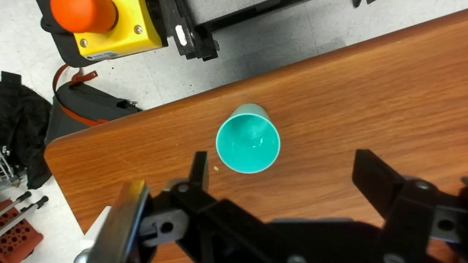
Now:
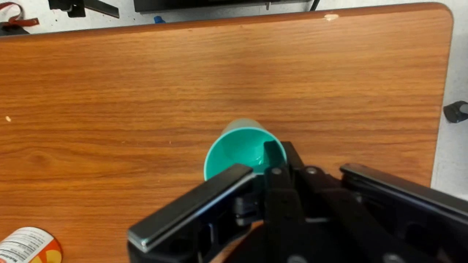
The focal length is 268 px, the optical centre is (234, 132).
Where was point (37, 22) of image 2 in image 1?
[96, 75]
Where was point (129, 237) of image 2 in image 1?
on the gripper
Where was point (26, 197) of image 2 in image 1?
hidden
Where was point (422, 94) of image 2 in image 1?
out of view
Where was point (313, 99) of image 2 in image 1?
out of view
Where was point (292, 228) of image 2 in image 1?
on the gripper
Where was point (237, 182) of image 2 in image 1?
on the gripper
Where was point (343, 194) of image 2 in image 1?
on the gripper
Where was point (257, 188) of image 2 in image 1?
on the gripper
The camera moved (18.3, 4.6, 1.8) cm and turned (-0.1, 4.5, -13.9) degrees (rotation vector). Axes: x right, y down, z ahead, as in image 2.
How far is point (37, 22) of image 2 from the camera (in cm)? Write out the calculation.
In image 1: (96, 75)
Lens distortion: small
Without the rotation = (96, 75) rotated by (0.1, -4.5, 13.9) degrees = (87, 37)
Parallax in x = 87 - 37 = 50 px
Pixels from centre = 87 - 234 = -147 px
Depth = (focal length * move right - pixels from centre * move ahead) / parallax = (268 * 18.3 - (-147) * 1.8) / 50 = (4904.4 - (-264.6)) / 50 = 5169 / 50 = 103.4 cm
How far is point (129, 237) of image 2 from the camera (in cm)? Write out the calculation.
In image 1: it moves with the camera, so can't triangulate
Estimated depth ~ 8.6 cm
